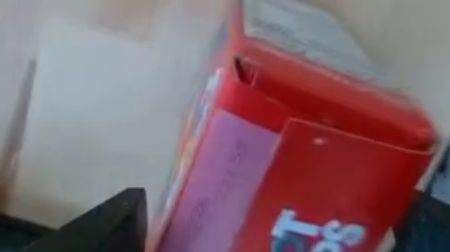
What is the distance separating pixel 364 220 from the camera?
9.8cm

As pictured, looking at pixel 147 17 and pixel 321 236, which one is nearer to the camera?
pixel 321 236

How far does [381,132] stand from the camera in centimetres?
9.9

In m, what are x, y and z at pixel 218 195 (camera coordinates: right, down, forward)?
(-0.001, 0.014, 0.096)

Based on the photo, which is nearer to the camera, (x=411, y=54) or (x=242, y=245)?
(x=242, y=245)

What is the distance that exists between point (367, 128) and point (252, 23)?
0.142 feet

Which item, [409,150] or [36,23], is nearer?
[409,150]

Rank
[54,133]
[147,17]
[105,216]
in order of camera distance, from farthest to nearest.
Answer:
[54,133] > [147,17] > [105,216]

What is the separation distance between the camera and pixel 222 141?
3.64 inches

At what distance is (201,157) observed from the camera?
0.308 ft

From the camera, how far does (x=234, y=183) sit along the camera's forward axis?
0.310 ft

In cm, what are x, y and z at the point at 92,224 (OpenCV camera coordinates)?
(-2.3, 1.7, 8.4)

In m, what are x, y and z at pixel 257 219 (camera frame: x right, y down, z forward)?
(0.006, 0.019, 0.097)

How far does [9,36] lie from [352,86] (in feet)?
0.525

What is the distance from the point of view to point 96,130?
0.224m

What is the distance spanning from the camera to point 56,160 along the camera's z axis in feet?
0.755

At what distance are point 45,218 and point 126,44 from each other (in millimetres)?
99

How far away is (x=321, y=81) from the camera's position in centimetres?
9.8

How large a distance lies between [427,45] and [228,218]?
0.146 m

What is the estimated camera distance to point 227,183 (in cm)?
9.5

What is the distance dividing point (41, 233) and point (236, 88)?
0.615 feet

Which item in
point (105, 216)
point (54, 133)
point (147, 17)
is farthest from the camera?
point (54, 133)
